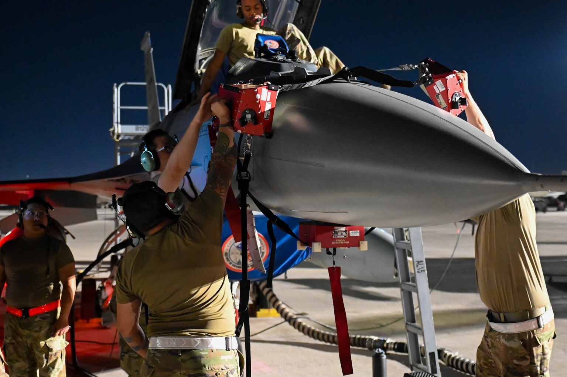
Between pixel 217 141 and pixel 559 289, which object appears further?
pixel 559 289

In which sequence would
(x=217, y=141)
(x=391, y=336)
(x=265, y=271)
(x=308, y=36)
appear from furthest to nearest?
(x=391, y=336) → (x=308, y=36) → (x=265, y=271) → (x=217, y=141)

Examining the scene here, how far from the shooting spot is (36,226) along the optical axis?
4084mm

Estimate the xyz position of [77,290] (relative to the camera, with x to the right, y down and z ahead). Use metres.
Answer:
(-3.99, 1.97, 10.13)

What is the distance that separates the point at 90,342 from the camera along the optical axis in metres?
6.54

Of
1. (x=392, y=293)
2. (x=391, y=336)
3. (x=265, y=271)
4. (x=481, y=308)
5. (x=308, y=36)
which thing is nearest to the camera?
(x=265, y=271)

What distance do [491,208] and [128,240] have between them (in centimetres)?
225

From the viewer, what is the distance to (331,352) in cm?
587

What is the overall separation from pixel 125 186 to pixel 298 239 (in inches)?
109

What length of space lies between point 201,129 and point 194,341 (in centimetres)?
107

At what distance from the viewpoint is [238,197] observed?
2.32 m

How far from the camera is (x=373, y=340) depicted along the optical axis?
5.70 m

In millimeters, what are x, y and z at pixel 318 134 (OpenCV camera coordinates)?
(119, -183, 1705)

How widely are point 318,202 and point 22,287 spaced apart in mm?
3057

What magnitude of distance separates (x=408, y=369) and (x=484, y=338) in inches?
98.1

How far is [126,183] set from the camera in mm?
4655

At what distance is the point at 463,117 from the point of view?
4.60 m

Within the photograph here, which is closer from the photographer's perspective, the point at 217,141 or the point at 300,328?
the point at 217,141

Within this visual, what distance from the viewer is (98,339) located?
6.68 metres

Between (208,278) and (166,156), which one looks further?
(166,156)

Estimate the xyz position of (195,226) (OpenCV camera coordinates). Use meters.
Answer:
(-0.39, 0.17, 2.30)

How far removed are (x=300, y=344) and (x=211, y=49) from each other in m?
3.74

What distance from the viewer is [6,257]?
4.04m
